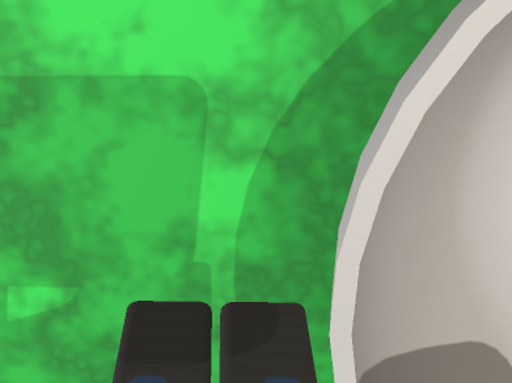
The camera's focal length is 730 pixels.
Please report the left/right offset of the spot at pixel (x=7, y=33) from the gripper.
left: 1.5 inches
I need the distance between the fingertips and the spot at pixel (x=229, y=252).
2.0 inches
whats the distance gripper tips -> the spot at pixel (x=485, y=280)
2.7 inches
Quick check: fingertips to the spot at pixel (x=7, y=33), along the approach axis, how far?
2.0 inches
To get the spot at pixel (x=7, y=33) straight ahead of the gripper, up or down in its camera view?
up
